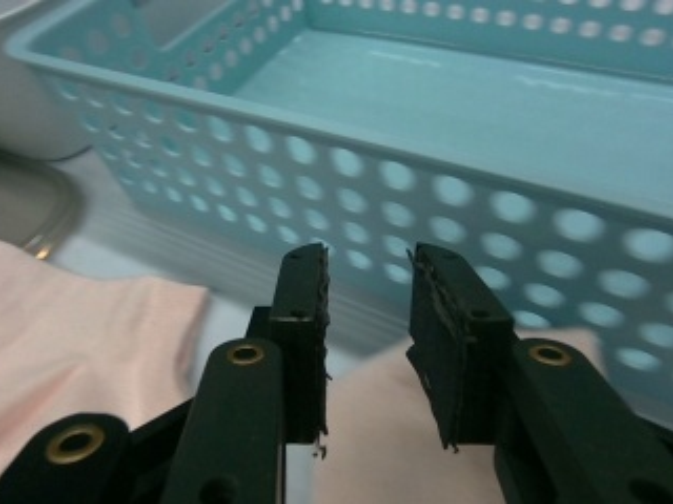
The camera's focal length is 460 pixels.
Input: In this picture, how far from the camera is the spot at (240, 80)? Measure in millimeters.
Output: 279 millimeters
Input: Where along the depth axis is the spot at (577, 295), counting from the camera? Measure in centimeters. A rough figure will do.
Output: 12 centimeters
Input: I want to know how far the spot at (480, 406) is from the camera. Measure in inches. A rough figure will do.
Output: 3 inches
